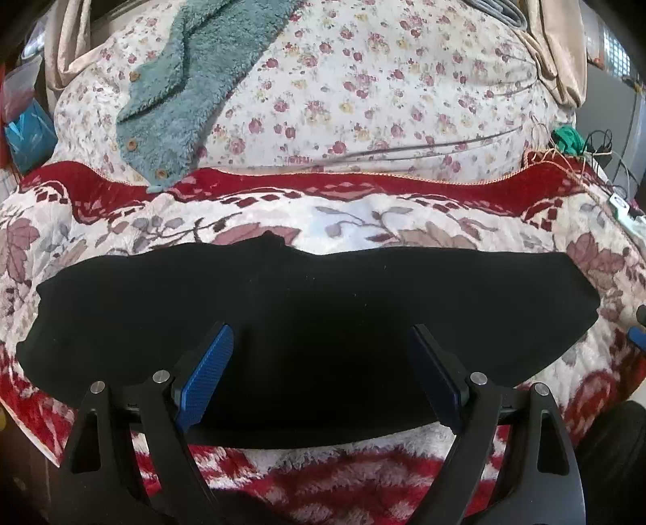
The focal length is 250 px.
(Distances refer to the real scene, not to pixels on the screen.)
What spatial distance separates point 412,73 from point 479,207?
317 mm

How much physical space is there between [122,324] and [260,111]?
41.1 centimetres

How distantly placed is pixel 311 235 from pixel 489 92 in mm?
597

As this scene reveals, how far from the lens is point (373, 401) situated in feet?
0.39

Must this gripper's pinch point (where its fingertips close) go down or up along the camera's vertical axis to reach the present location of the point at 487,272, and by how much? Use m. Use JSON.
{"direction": "up", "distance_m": 0.027}

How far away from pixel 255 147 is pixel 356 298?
368 millimetres

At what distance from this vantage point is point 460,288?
0.17 m

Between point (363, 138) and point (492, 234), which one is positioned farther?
point (363, 138)

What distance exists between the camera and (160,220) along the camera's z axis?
27.0cm

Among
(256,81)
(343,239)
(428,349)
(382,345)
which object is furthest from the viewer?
(256,81)

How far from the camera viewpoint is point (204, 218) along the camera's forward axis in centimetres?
27.6

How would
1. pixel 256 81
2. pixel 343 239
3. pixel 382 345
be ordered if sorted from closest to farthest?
pixel 382 345
pixel 343 239
pixel 256 81

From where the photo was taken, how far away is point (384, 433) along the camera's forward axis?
0.371 feet

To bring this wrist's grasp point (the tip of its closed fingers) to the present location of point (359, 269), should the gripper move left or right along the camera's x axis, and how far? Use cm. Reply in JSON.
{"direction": "right", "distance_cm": 2.8}

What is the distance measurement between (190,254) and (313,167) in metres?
0.31

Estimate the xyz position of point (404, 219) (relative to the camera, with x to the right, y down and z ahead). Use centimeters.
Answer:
(9.7, -5.1, 27.1)

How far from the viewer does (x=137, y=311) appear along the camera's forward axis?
0.475 ft

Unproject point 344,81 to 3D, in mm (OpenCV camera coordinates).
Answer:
(46, -349, 381)

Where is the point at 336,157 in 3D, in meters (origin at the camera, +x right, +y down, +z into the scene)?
(0.028, -0.190, 0.415)

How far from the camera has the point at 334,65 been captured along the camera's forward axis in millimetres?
371

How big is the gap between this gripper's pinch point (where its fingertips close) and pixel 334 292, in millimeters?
35

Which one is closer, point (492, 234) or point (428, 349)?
point (428, 349)

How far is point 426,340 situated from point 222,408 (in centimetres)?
10.8

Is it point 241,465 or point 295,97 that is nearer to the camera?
point 241,465

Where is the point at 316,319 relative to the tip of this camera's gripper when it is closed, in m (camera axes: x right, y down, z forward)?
(-0.002, -0.001, 0.016)

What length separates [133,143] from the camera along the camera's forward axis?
0.37 m

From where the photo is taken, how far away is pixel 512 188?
39.9 centimetres
